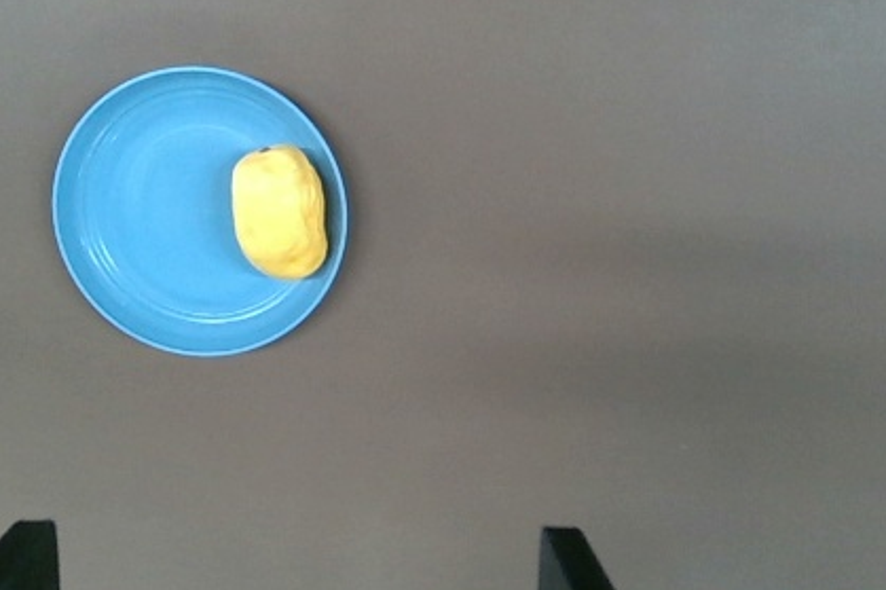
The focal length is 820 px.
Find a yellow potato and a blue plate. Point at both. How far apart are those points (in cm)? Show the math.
Yellow potato: pixel (278, 187), depth ≈ 51.6 cm
Blue plate: pixel (151, 252), depth ≈ 57.2 cm
Offset in the image plane ≈ 10.3 cm
Depth offset = 57.2 - 51.6 = 5.6 cm
Distance = √(offset in the image plane² + depth offset²) = √(10.3² + 5.6²) = 11.7 cm
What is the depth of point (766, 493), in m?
0.595
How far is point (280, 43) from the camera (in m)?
0.542
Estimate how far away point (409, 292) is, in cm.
57.6
